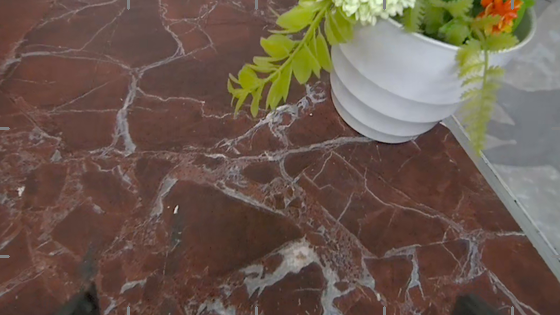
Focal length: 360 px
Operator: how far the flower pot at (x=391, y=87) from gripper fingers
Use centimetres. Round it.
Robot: 18 centimeters.
